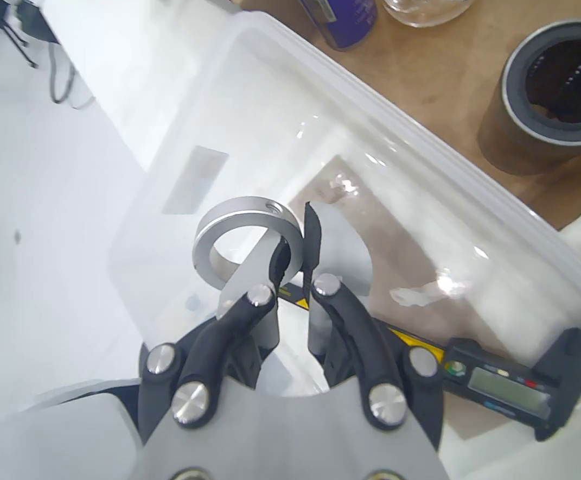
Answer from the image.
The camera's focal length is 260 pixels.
Input: Looking at this photo, is the black bearing seen at 512,115 or the surface at 51,159 farther from where the picture was taken?
Output: surface at 51,159
Input: Quick one: the surface at 191,379 or the surface at 356,132, which is farther out from the camera?
Output: surface at 356,132
Input: Compare the depth of the surface at 518,15 and the surface at 297,14; which is closer to the camera?
Output: surface at 518,15
Input: distance camera the surface at 434,122
(Unit: inches) Just the number.
Output: 6.6
